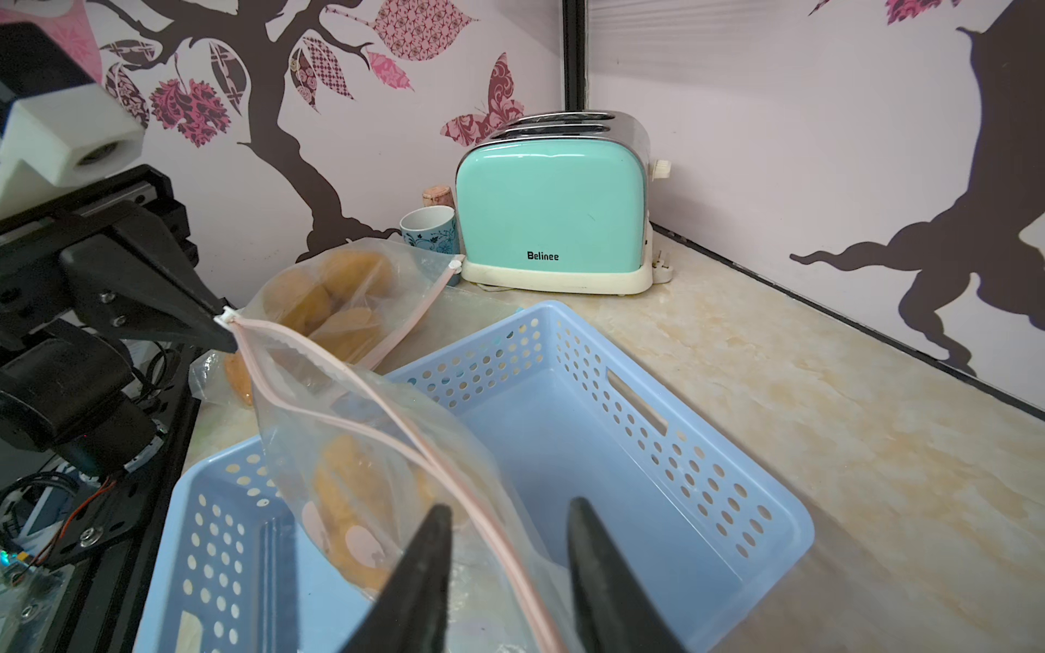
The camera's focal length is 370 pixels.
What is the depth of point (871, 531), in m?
0.26
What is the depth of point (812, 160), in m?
0.43
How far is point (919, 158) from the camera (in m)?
0.35
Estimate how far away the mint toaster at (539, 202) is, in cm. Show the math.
True size ≈ 23.9 cm
Edge pixels: (458, 203), (646, 202)
Size in pixels = √((646 - 458)² + (203 - 202)²) = 188 px
Depth = focal length × true size / size in pixels = 370 × 23.9 / 188 = 47.0 cm
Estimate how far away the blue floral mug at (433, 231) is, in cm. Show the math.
True size ≈ 7.6 cm
Edge pixels: (402, 235), (457, 228)
Size in pixels = √((457 - 402)² + (235 - 228)²) = 55 px
Depth = focal length × true size / size in pixels = 370 × 7.6 / 55 = 51.1 cm
